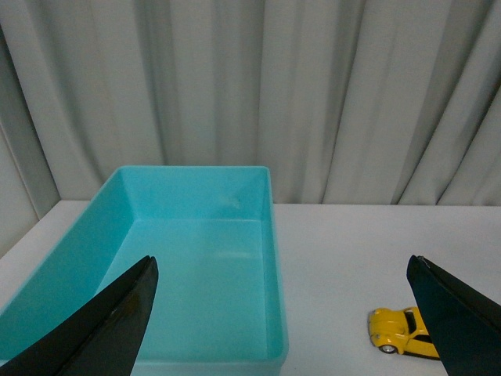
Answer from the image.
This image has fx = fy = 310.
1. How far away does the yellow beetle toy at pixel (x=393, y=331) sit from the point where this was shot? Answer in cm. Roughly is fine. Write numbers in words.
thirty-three centimetres
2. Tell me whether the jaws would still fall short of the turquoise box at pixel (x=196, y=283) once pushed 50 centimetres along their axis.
no
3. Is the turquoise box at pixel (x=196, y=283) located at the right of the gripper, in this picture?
no
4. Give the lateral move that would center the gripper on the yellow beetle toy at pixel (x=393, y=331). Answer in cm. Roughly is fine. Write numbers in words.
right fifteen centimetres
